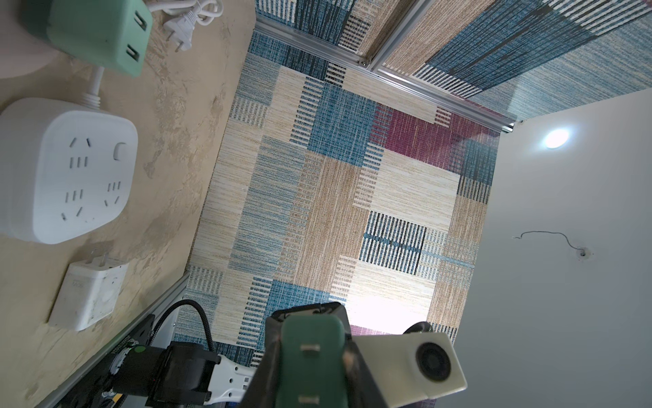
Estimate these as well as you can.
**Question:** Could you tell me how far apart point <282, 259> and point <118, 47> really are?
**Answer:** 65.1 cm.

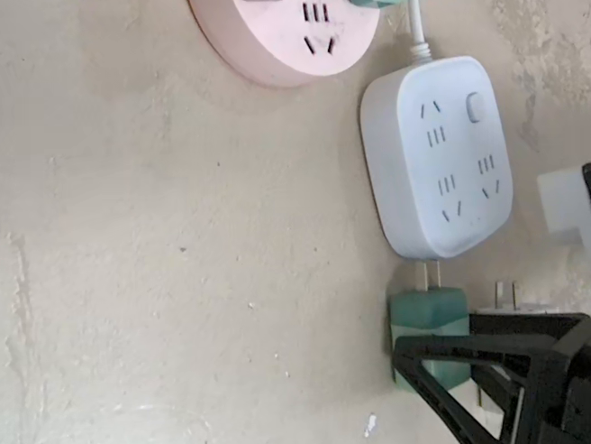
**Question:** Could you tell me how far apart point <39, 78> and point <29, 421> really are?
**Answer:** 11.1 cm.

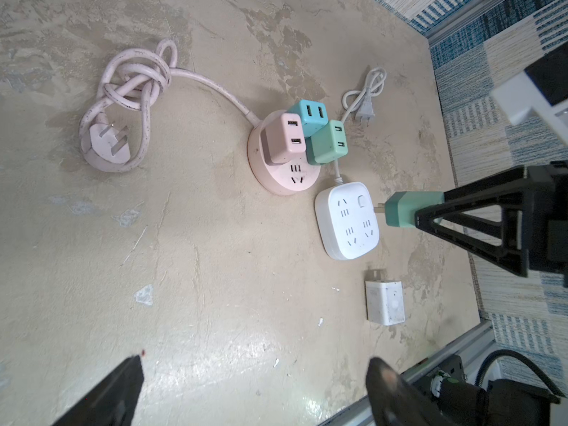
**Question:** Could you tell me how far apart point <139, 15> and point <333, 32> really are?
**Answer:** 34.7 cm.

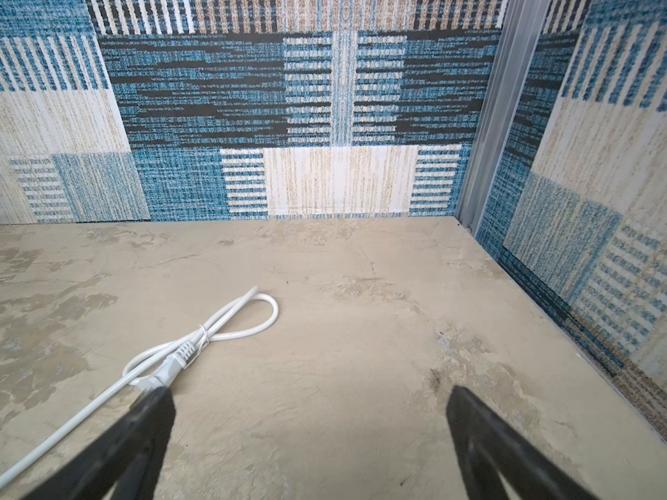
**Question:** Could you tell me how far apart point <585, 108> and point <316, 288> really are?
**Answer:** 34.3 cm.

